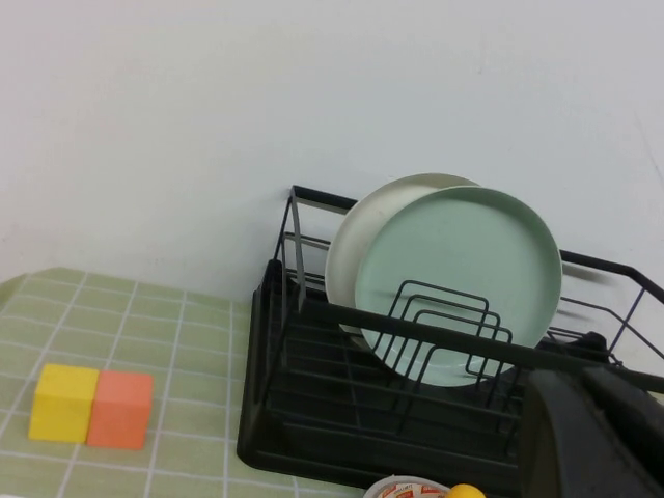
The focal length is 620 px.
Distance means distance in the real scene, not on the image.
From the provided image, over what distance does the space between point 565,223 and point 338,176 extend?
273mm

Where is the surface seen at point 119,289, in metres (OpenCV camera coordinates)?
(-0.224, 0.035, 0.676)

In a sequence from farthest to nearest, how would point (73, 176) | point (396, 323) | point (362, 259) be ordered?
point (73, 176) → point (362, 259) → point (396, 323)

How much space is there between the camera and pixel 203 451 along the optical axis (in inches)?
18.11

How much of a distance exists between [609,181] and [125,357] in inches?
21.73

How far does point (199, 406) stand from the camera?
51.2 cm

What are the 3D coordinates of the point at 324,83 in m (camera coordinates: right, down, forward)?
(-0.004, -0.180, 0.648)

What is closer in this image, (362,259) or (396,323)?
(396,323)

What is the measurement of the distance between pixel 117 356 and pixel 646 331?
63.7 centimetres

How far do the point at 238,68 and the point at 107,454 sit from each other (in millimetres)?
389

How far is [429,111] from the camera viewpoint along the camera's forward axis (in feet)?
2.192

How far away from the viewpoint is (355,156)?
0.678m

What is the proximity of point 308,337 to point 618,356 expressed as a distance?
1.409ft

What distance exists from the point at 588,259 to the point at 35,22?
2.120ft

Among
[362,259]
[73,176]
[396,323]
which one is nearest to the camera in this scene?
[396,323]

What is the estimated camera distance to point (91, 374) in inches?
17.60

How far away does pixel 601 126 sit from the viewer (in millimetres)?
692

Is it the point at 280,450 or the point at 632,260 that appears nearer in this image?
the point at 280,450

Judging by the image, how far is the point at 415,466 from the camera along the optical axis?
47.5 centimetres

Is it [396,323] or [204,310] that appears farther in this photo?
[204,310]

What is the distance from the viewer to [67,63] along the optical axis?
620mm

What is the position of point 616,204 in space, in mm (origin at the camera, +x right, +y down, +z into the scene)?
(332, -61, 728)

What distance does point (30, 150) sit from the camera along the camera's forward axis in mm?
645
